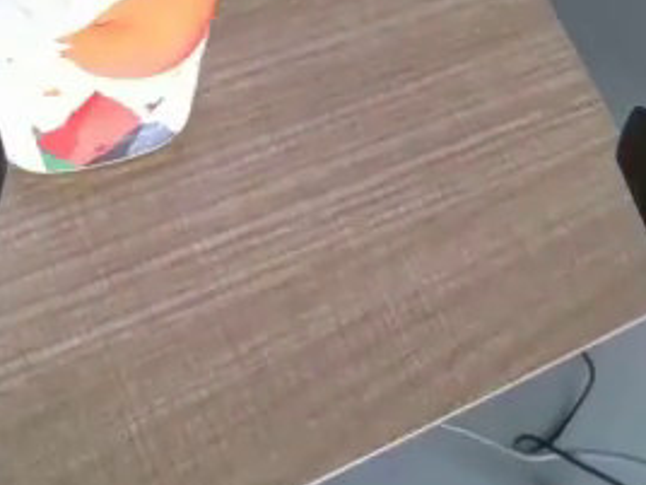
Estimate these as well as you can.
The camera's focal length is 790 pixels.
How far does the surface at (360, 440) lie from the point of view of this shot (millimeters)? 238
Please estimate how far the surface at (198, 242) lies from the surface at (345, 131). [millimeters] 62
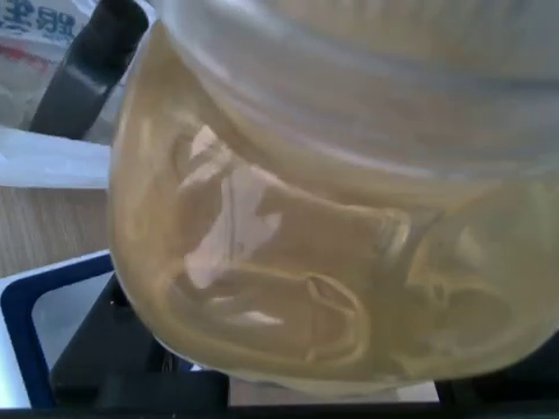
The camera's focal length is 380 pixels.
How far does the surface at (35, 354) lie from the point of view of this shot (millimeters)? 188
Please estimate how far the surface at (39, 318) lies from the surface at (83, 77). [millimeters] 155
